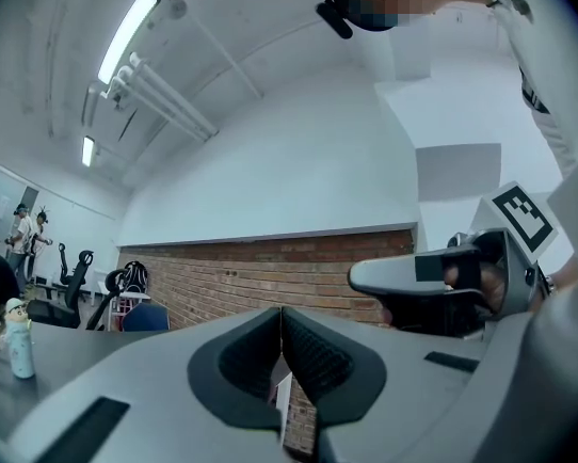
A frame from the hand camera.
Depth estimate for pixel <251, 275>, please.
1.059 m.
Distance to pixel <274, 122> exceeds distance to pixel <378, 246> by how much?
0.480 m.
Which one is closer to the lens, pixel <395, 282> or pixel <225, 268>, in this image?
Pixel <395, 282>.
